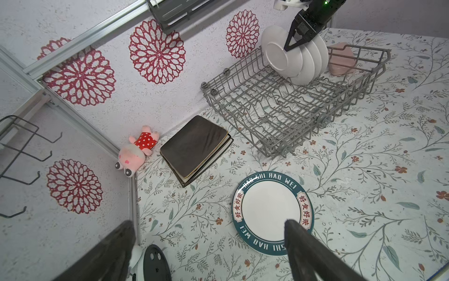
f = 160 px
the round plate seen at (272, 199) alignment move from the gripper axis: Right: 15.4 cm; down: 20.9 cm.
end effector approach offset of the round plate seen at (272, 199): 21.9 cm.
